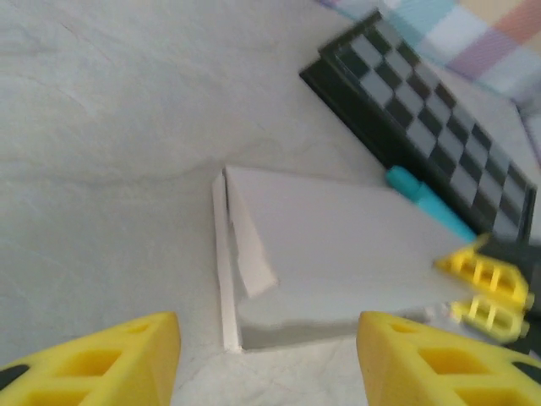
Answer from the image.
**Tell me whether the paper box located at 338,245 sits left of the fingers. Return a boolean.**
False

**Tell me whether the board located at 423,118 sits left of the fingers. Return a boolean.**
False

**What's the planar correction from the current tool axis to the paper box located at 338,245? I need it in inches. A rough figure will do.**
2 right and 2 down

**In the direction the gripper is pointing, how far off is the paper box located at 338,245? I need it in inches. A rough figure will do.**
5

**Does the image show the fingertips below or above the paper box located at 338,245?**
Below

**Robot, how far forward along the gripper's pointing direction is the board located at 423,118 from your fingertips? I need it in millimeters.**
351

